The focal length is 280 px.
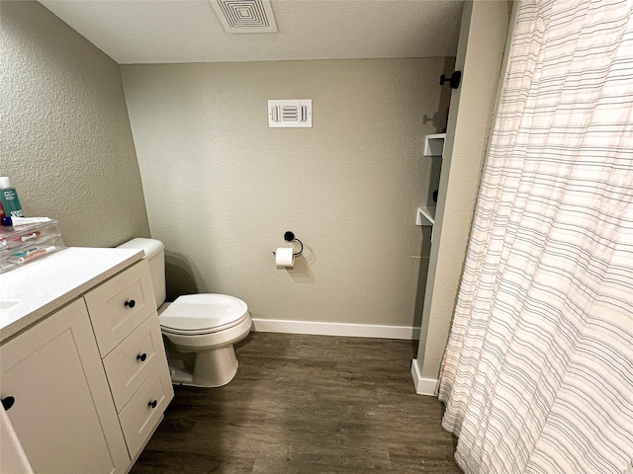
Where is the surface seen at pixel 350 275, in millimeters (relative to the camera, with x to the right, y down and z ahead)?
(242, 270, 1989)

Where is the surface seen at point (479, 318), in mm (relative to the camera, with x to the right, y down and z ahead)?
(662, 332, 1143)

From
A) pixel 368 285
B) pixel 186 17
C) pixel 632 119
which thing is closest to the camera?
pixel 632 119

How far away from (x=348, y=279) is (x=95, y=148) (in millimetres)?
1699

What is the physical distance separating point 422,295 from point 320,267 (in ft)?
2.43

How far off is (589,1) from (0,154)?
6.53 ft

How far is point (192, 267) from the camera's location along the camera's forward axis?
2.06 meters

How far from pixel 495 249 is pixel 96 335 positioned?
4.79 ft

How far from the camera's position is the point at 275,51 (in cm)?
151

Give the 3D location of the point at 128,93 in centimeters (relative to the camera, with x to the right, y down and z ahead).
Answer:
(-114, -87, 171)

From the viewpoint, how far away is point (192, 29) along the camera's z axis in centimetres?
137

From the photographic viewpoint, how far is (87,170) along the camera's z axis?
1479mm

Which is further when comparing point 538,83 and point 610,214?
point 538,83

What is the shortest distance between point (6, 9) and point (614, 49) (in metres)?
1.99

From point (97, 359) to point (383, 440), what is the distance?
1303 millimetres

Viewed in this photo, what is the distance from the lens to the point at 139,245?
1.69 m

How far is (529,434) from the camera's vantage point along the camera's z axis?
0.85m

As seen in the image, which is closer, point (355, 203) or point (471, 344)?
point (471, 344)

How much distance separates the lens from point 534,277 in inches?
32.4

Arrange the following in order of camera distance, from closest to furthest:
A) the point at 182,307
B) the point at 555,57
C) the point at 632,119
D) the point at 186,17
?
the point at 632,119, the point at 555,57, the point at 186,17, the point at 182,307

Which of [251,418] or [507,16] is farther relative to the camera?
[251,418]

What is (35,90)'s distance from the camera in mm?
1222

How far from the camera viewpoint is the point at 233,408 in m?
1.56
